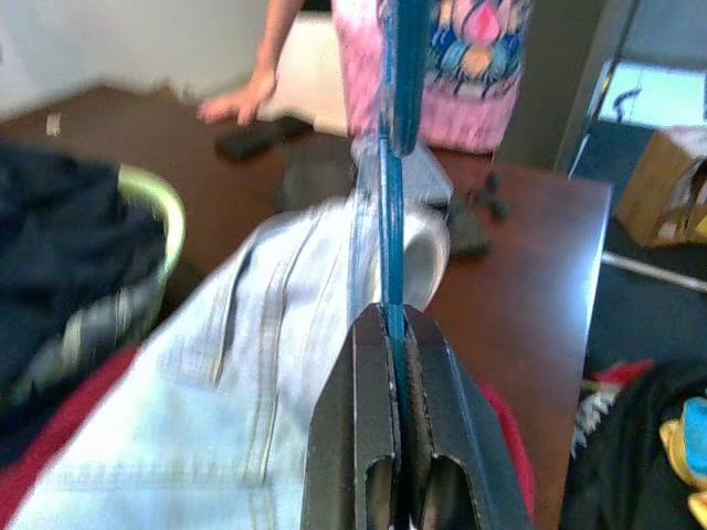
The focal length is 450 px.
is the point at (x=118, y=224) nearer to camera compared to the point at (x=505, y=487)
a: Yes
b: No
-> b
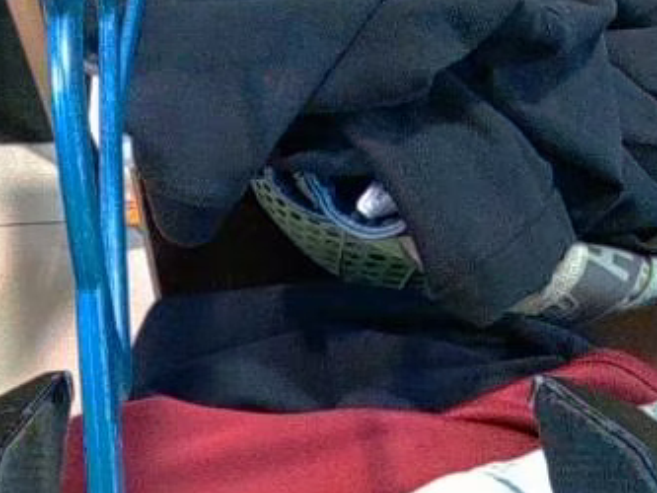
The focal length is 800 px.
is the point at (x=433, y=4) nearer to camera compared to the point at (x=549, y=444)
a: No
b: Yes
-> a
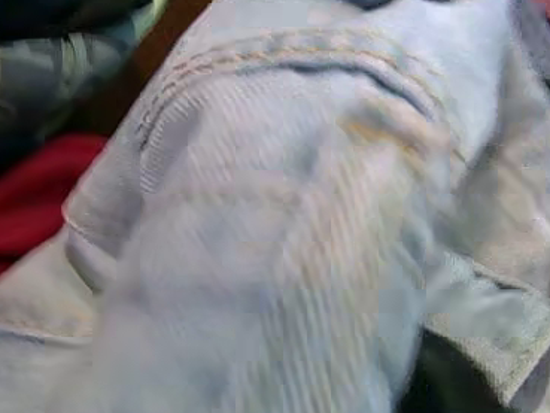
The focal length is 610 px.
is the point at (x=322, y=222) nearer to camera compared to the point at (x=173, y=112)
a: No
b: Yes
-> b
